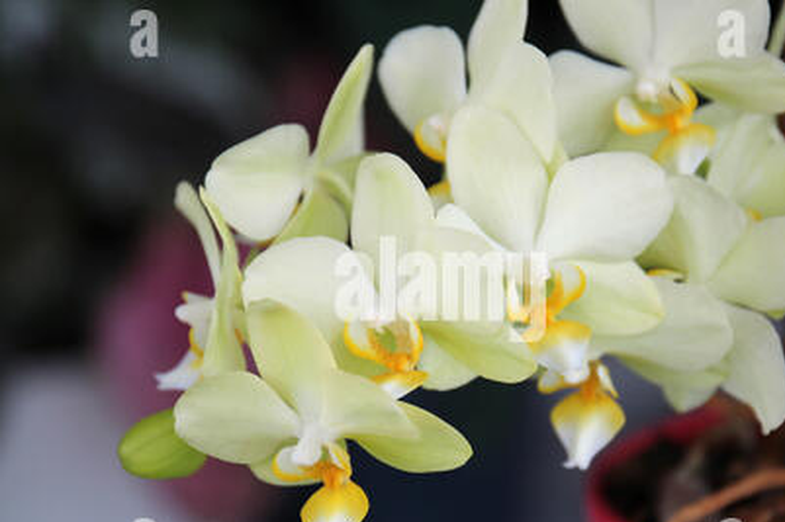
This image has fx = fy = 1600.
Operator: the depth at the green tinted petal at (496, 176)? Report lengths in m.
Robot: Around 0.408 m.
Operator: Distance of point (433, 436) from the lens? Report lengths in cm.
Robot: Around 40.3 cm.
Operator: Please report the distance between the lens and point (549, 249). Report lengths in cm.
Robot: Around 42.1 cm.
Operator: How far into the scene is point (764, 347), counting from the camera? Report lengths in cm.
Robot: Around 44.7 cm.
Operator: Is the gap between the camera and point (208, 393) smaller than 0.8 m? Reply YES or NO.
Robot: YES.
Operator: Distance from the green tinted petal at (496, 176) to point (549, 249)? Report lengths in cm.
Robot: Around 2.7 cm.
